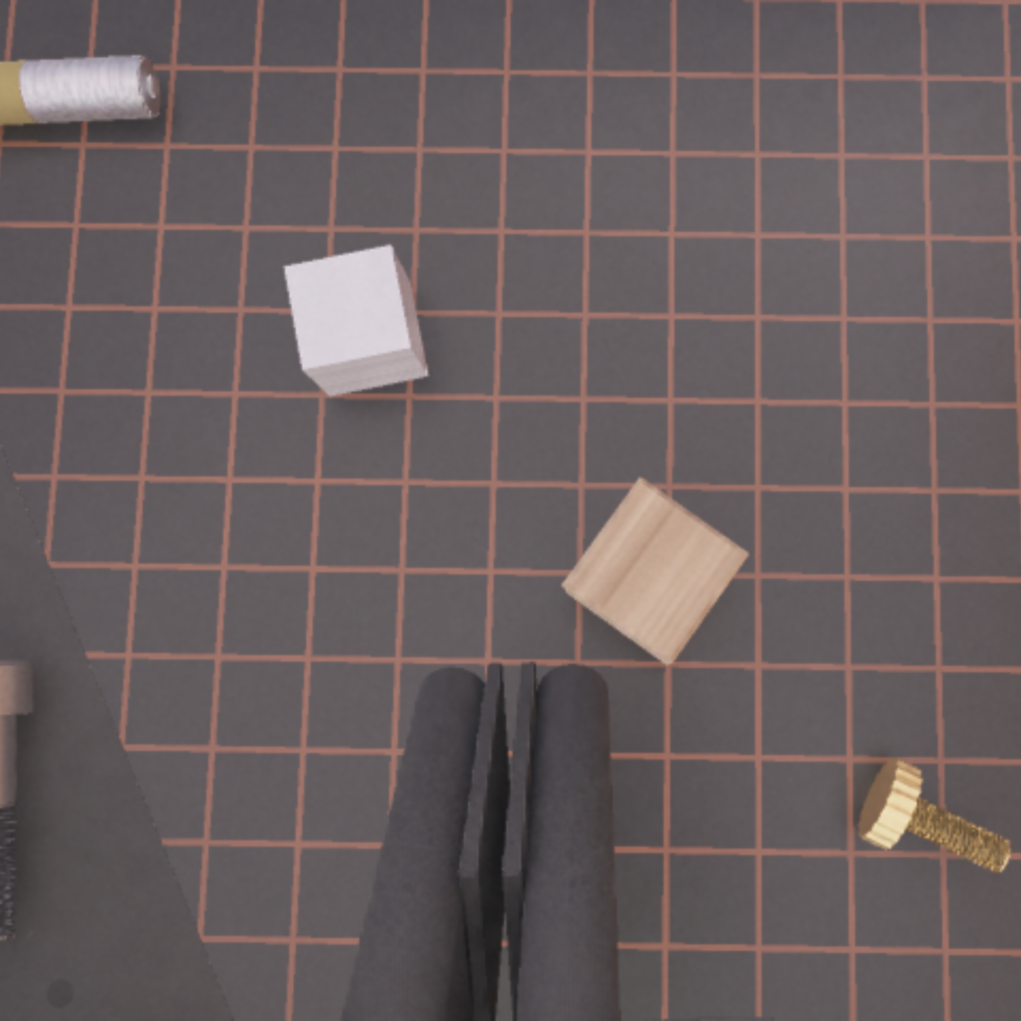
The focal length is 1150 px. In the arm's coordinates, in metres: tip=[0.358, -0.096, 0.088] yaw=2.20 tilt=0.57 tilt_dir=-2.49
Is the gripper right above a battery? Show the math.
Battery: pixel (45, 90)
Where the gripper would land: (565, 710)
Offset right in the picture ≈ -0.120 m
Offset up in the picture ≈ 0.149 m
Picture right, in the arm's axes = (cos(yaw), sin(yaw)) = (cos(2.20), sin(2.20)) = (-0.589, 0.808)
Picture up, in the arm's axes = (-sin(yaw), cos(yaw)) = (-0.808, -0.589)
Move = offset right * picture right + offset up * picture up = -0.120 * (-0.589, 0.808) + 0.149 * (-0.808, -0.589) = (-0.050, -0.185) m
Target = tip + move = (0.358, -0.096) + (-0.050, -0.185) = (0.308, -0.281) m
Distance to move = sqrt((-0.050)^2 + (-0.185)^2) = 0.192 m
Lined up (within 0.02 m)? 0.192 >= 0.02, so no
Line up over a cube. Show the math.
Cube: pixel (654, 571)
Where the gripper would land: (565, 710)
Offset right in the picture ≈ 0.020 m
Offset up in the picture ≈ 0.029 m
Picture right, in the arm's axes = (cos(yaw), sin(yaw)) = (cos(2.20), sin(2.20)) = (-0.589, 0.808)
Picture up, in the arm's axes = (-sin(yaw), cos(yaw)) = (-0.808, -0.589)
Move = offset right * picture right + offset up * picture up = 0.020 * (-0.589, 0.808) + 0.029 * (-0.808, -0.589) = (-0.035, -0.001) m
Target = tip + move = (0.358, -0.096) + (-0.035, -0.001) = (0.323, -0.097) m
Distance to move = sqrt((-0.035)^2 + (-0.001)^2) = 0.035 m
Lined up before the move (within 0.02 m)? 0.035 >= 0.02, so no
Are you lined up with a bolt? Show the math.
Bolt: pixel (924, 819)
Where the gripper would land: (565, 710)
Offset right in the picture ≈ 0.078 m
Offset up in the picture ≈ -0.026 m
Picture right, in the arm's axes = (cos(yaw), sin(yaw)) = (cos(2.20), sin(2.20)) = (-0.589, 0.808)
Picture up, in the arm's axes = (-sin(yaw), cos(yaw)) = (-0.808, -0.589)
Move = offset right * picture right + offset up * picture up = 0.078 * (-0.589, 0.808) + (-0.026) * (-0.808, -0.589) = (-0.025, 0.078) m
Target = tip + move = (0.358, -0.096) + (-0.025, 0.078) = (0.333, -0.018) m
Distance to move = sqrt((-0.025)^2 + 0.078^2) = 0.082 m
Lined up (within 0.02 m)? 0.082 >= 0.02, so no
